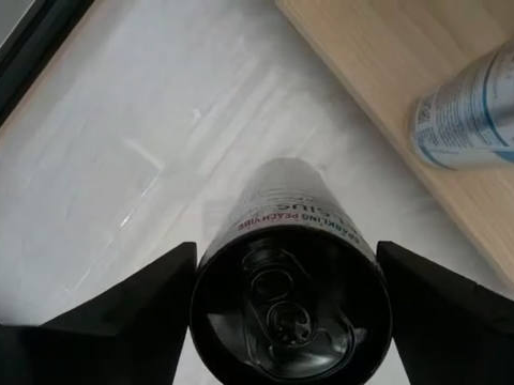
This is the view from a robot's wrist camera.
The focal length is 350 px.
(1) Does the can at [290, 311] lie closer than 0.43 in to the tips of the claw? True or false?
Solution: False.
